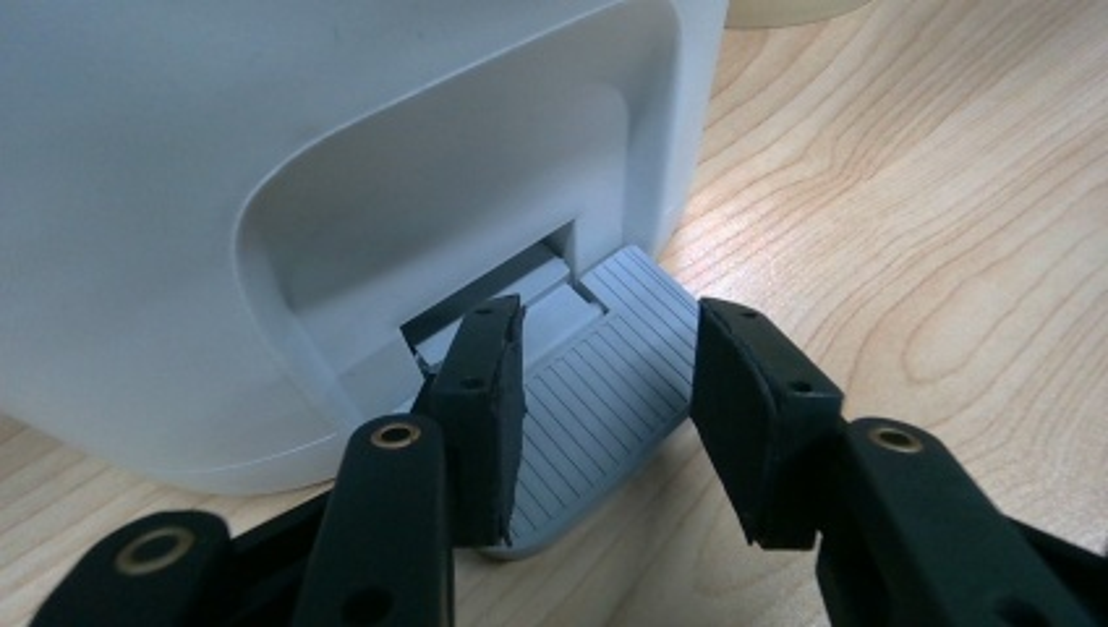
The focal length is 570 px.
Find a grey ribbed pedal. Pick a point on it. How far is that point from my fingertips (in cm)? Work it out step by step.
Where the fingertips would meet: pixel (602, 351), depth ≈ 11.4 cm
Grey ribbed pedal: pixel (610, 385), depth ≈ 10.0 cm
Forward = object depth − fingertip depth = 10.0 − 11.4 = -1.4 cm
Right of the fingertips ≈ 0.0 cm
Down from the fingertips ≈ 0.5 cm
Straight-line distance = √(forward² + right² + down²) = √((-1.4)² + 0.0² + 0.5²) = 1.5 cm
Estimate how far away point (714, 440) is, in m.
0.086
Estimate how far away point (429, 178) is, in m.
0.079
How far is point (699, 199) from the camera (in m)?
0.162
